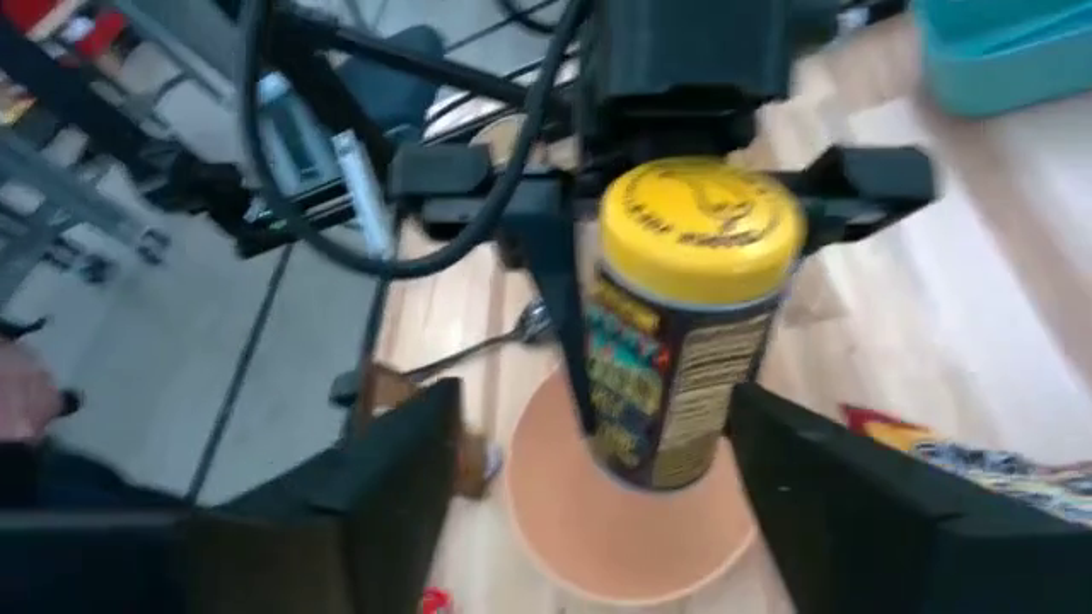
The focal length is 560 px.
1. How much jaw opening does the yellow-lidded can require? (Unit: centimetres) Return JSON.
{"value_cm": 4.7}
2. Distance, the blue tray @ 1002,79 to the yellow-lidded can @ 703,229? (Unit: centimetres) Return JSON.
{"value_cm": 37.8}
